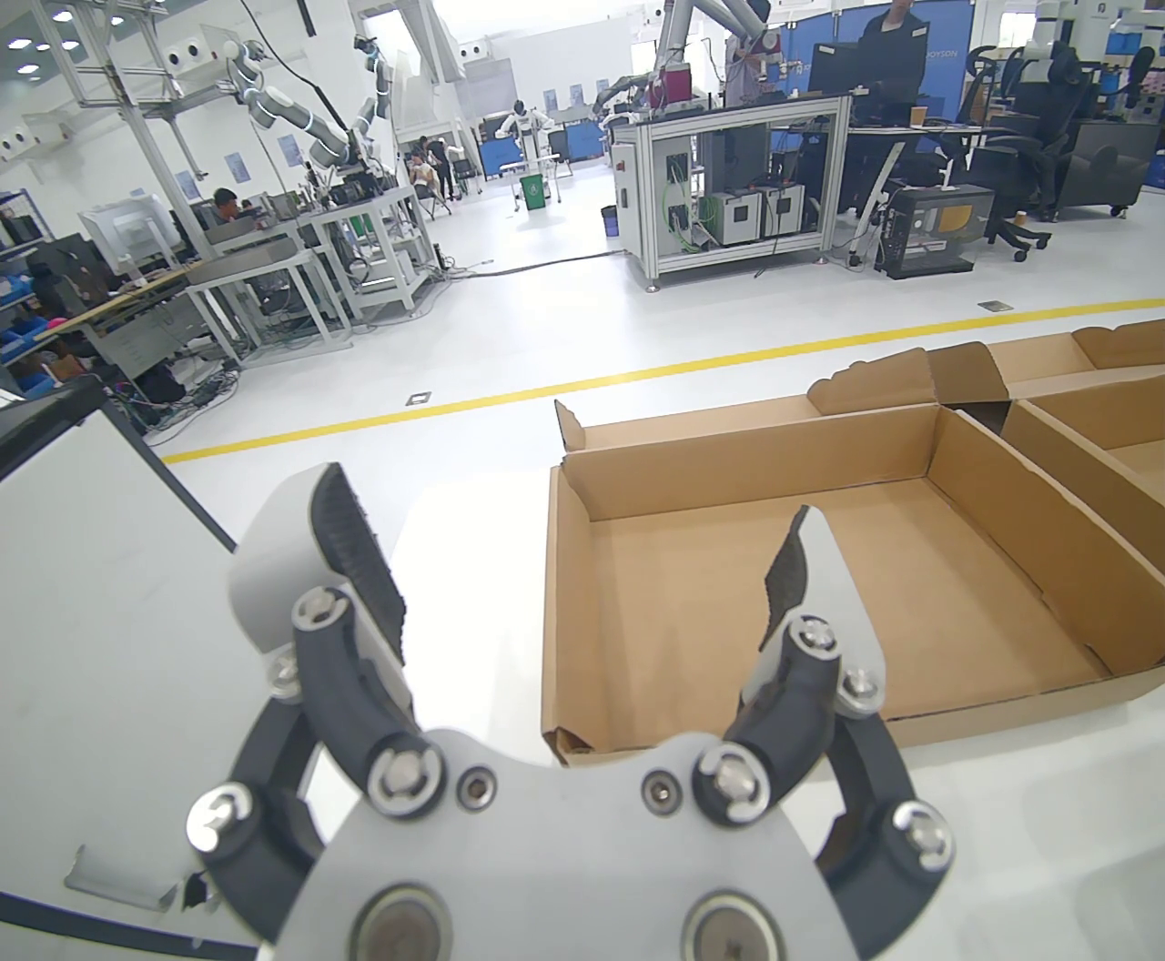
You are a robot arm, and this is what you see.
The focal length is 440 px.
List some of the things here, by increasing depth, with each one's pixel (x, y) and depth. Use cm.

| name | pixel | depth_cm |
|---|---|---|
| open cardboard box | [994, 597] | 26.6 |
| black computer monitor | [891, 71] | 209.3 |
| black computer monitor | [834, 65] | 239.7 |
| black office chair | [916, 167] | 240.6 |
| black office chair | [1008, 166] | 242.4 |
| blue partition panel | [799, 40] | 270.8 |
| green trash bin | [534, 197] | 553.4 |
| blue partition panel | [584, 137] | 560.6 |
| blue partition panel | [495, 154] | 577.2 |

